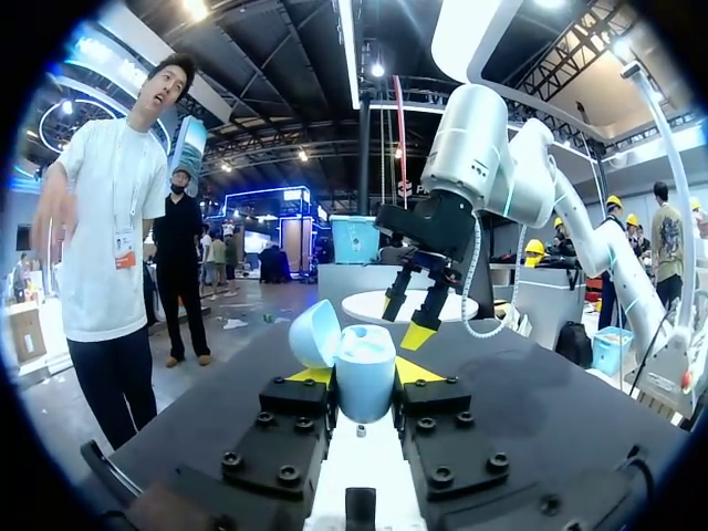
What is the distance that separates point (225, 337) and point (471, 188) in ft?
8.382

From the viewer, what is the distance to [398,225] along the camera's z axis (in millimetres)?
247

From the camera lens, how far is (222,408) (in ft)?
0.726

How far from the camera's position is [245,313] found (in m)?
3.007

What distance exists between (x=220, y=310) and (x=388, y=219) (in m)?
3.684

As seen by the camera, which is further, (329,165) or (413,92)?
(329,165)

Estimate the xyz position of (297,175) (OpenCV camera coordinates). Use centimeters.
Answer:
(-193.5, -273.3, 608.5)

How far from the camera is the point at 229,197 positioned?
5.887 metres

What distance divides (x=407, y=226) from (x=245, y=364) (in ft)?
1.196

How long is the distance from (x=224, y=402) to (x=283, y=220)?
243.66 inches

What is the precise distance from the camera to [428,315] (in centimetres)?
23.5

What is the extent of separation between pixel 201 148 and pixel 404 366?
4027mm

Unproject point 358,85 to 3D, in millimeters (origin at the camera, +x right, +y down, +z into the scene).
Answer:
(-78, -2543, 2459)

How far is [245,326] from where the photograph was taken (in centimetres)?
248.3

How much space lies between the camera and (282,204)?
5.973 m

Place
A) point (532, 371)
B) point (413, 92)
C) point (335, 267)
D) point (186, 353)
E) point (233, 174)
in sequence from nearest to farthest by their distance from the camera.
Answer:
point (532, 371), point (335, 267), point (186, 353), point (413, 92), point (233, 174)

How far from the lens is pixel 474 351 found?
432mm

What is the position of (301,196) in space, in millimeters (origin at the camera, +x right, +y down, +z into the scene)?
(-1722, -2029, 5970)

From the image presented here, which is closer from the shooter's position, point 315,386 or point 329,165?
point 315,386

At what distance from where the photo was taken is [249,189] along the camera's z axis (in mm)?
6046

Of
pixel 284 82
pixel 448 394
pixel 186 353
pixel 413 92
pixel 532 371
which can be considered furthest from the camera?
pixel 284 82

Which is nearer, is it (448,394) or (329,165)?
(448,394)

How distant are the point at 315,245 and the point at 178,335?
4664mm
